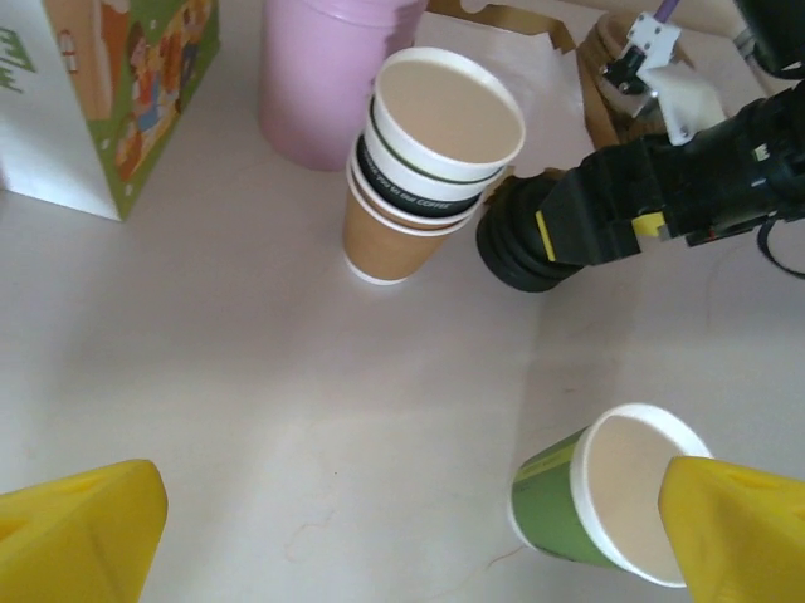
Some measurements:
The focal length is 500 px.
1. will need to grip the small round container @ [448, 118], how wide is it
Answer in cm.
8.4cm
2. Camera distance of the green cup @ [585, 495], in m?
0.235m
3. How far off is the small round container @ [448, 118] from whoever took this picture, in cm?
26.4cm
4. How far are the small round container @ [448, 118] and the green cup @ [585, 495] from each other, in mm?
203mm
